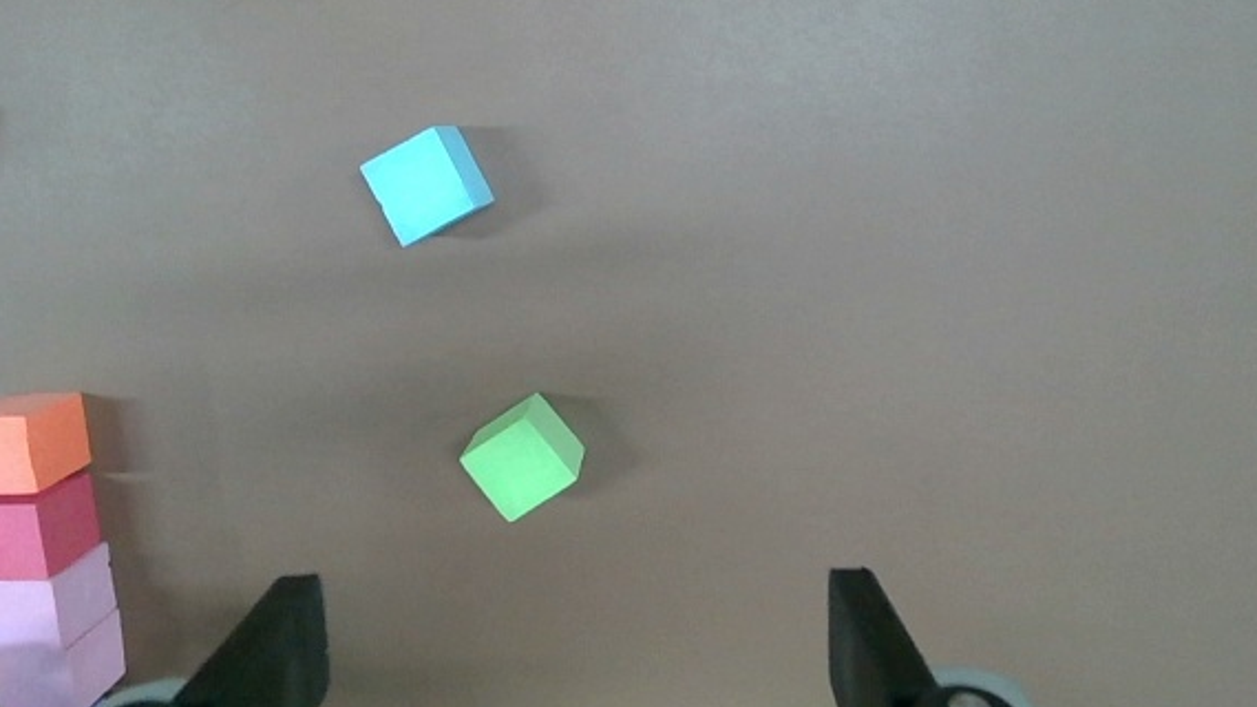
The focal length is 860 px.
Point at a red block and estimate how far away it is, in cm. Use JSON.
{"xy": [20, 537], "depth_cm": 62.5}
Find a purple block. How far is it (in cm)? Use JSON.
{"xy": [54, 610], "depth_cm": 63.5}
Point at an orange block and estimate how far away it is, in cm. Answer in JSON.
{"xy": [16, 445], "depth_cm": 61.6}
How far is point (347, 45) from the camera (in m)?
0.617
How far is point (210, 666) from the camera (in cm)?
12.8
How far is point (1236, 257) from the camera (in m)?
0.607
